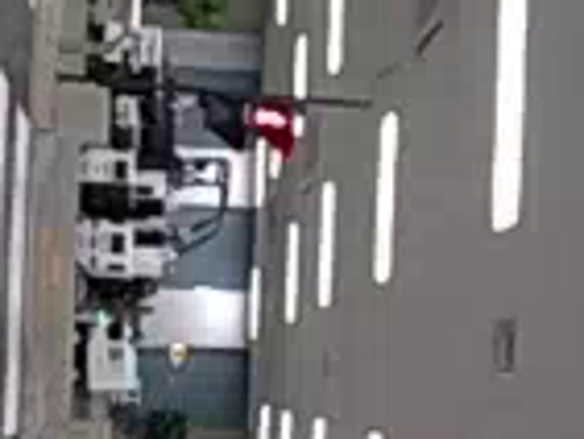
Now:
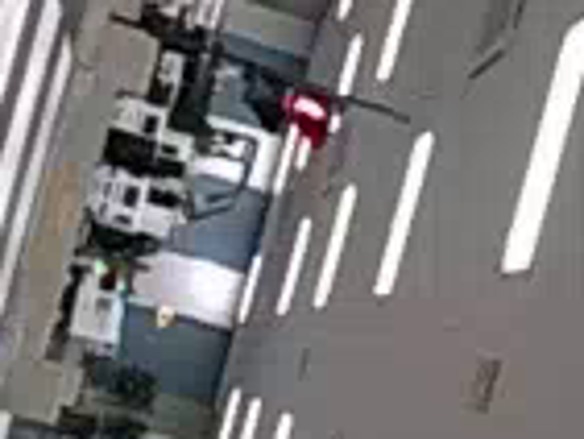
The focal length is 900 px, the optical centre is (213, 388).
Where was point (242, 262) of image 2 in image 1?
[241, 282]
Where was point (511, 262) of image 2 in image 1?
[500, 219]
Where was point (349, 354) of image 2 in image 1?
[365, 346]
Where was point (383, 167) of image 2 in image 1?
[354, 157]
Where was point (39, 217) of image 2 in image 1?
[33, 284]
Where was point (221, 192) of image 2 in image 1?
[204, 219]
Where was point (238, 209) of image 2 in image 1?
[224, 231]
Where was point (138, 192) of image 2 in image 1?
[124, 238]
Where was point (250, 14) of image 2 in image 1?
[193, 43]
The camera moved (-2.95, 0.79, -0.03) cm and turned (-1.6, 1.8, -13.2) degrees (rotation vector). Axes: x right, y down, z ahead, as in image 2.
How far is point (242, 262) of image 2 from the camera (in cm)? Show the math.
Same point in image 1: (241, 282)
Lens distortion: small
Corrected for the turn = (241, 282) rotated by (1.6, -1.8, 13.2) degrees = (239, 263)
Shift in x = 239 - 242 = -3 px, too small to triangulate
Depth: about 1236.8 cm
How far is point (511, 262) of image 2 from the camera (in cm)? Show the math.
Same point in image 1: (500, 219)
Lens distortion: small
Corrected for the turn = (500, 219) rotated by (1.6, -1.8, 13.2) degrees = (504, 261)
Shift in x = 504 - 511 = -7 px, too small to triangulate
Depth: about 438.9 cm
